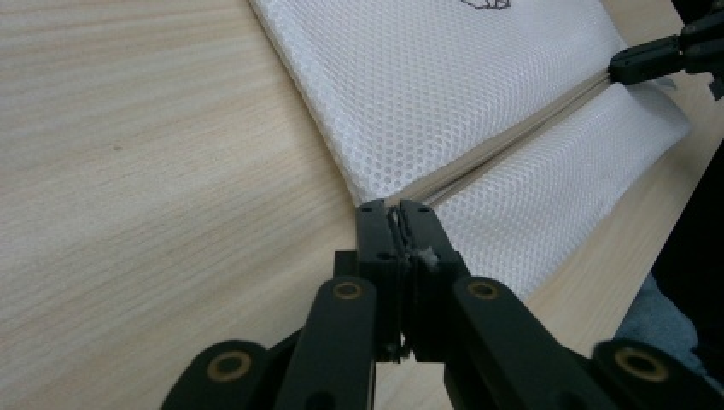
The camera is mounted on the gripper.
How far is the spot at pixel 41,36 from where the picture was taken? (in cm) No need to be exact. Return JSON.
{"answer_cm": 11}
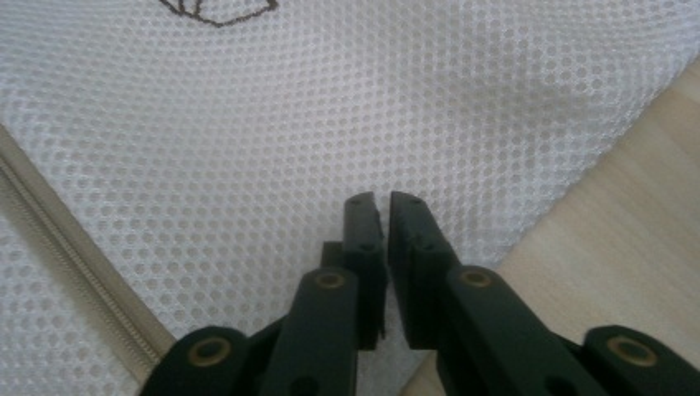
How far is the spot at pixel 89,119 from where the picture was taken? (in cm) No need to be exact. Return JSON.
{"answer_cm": 12}
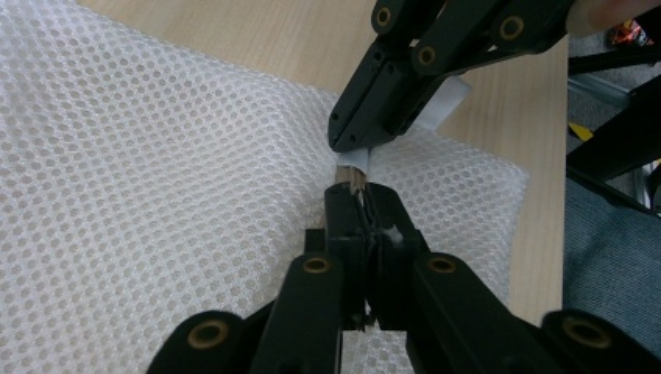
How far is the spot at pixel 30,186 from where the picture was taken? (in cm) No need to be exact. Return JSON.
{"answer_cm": 11}
